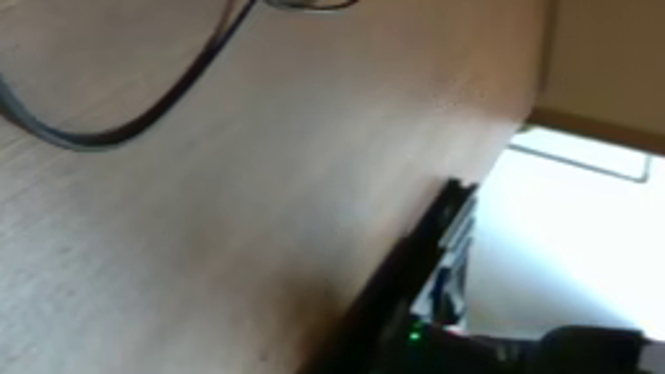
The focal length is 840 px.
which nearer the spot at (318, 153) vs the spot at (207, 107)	The spot at (207, 107).
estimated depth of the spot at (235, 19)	13.0 inches.
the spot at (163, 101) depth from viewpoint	11.6 inches.
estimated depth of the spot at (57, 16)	9.2 inches.
